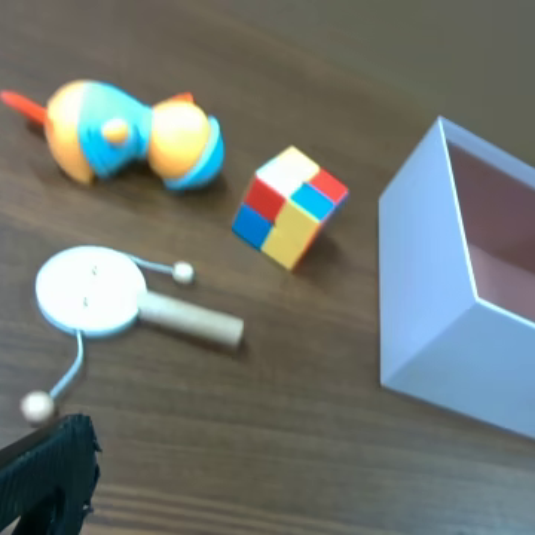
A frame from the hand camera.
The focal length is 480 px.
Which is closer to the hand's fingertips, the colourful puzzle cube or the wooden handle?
The wooden handle.
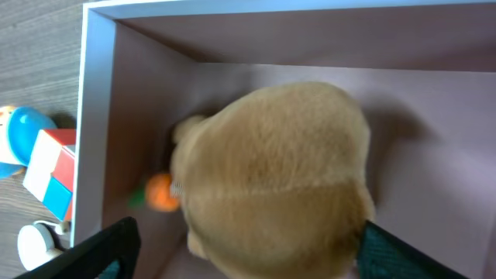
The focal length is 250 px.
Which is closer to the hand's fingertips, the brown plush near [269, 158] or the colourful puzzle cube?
The brown plush.
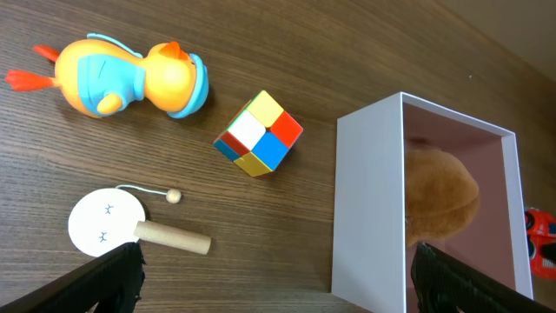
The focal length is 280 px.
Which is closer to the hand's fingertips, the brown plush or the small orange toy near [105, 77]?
The small orange toy.
